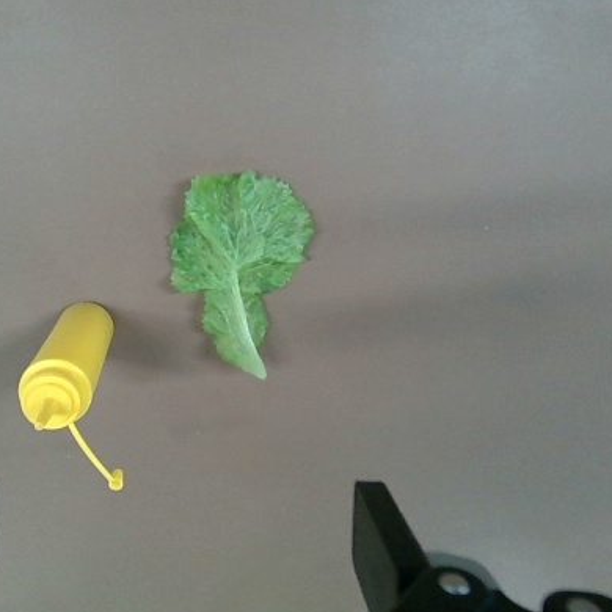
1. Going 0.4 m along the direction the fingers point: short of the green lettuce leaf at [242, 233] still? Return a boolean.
False
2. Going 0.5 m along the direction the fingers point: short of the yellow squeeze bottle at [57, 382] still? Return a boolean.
False
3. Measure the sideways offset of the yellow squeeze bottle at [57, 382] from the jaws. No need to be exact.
I'd say 9 cm left.
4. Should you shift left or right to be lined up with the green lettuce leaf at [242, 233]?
right
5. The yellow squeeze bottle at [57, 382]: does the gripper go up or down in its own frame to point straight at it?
Shift down.
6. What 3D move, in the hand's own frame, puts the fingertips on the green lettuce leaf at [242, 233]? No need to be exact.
Go 3 cm right, 5 cm up and 34 cm forward.
